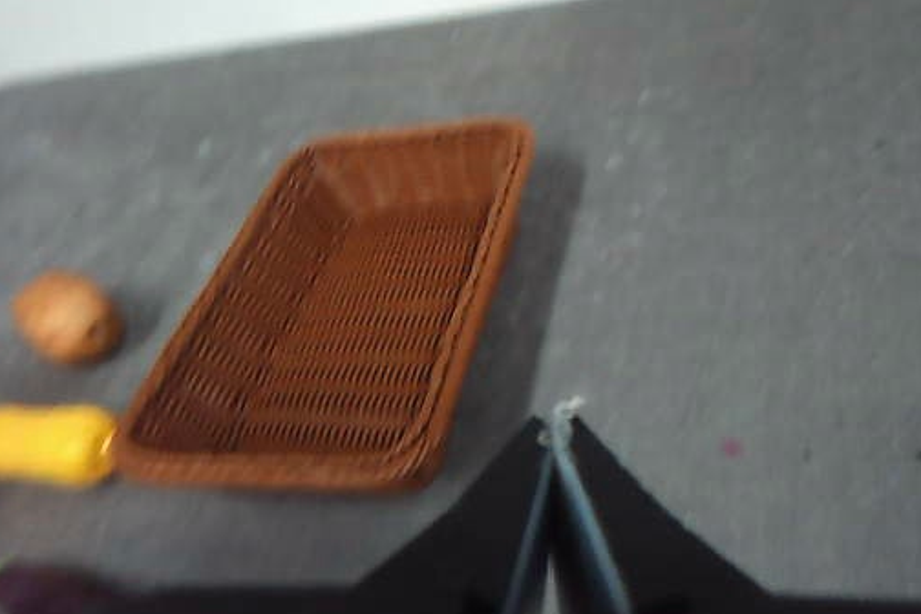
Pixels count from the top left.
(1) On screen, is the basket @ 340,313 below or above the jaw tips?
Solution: above
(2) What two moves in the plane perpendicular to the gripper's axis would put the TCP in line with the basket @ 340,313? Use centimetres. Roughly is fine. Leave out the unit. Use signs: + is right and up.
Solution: -15, -15
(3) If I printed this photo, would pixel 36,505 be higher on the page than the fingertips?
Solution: no
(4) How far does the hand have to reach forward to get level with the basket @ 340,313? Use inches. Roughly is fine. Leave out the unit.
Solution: 15
